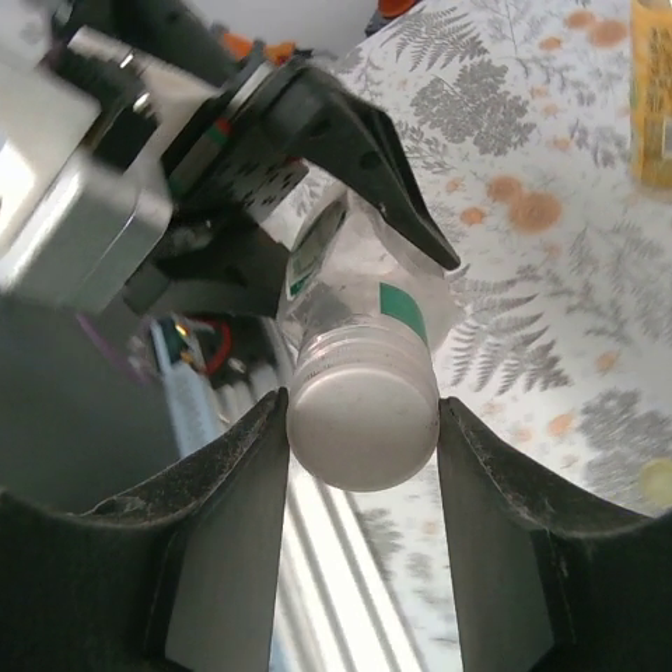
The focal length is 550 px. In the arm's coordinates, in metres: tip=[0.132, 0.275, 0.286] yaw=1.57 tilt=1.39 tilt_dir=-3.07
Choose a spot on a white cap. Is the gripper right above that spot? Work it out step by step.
White cap: pixel (360, 420)
Going straight down, the gripper lands at: (365, 404)
Gap right in the picture ≈ 0.003 m
Gap up in the picture ≈ -0.009 m
Picture right, in the arm's axes = (cos(yaw), sin(yaw)) = (cos(1.57), sin(1.57)) = (0.001, 1.000)
Picture up, in the arm's axes = (-sin(yaw), cos(yaw)) = (-1.000, 0.001)
Move = gap right × picture right + gap up × picture up = 0.003 × (0.001, 1.000) + (-0.009) × (-1.000, 0.001) = (0.009, 0.003) m
Target = tip + move = (0.132, 0.275) + (0.009, 0.003) = (0.141, 0.278) m
Distance to move = √(0.009² + 0.003²) = 0.009 m
Lined up (within 0.02 m)? 0.009 < 0.02, so yes
